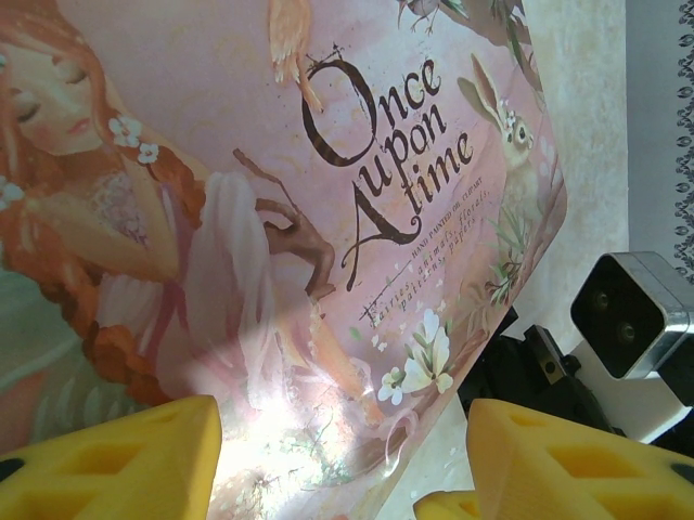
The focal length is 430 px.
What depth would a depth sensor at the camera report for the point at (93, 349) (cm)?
7.8 cm, roughly.
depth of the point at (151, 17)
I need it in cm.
That's 8.0 cm.
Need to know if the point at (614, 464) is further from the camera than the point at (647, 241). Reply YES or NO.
NO.
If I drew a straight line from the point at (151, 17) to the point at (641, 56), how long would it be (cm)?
Around 65.2 cm, point to point.
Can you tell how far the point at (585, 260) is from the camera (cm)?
46.5 cm, roughly.
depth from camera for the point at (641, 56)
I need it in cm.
Approximately 53.3 cm.
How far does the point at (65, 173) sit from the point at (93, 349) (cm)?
Around 3.2 cm, point to point.
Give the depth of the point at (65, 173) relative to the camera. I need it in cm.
Looks like 7.3 cm.
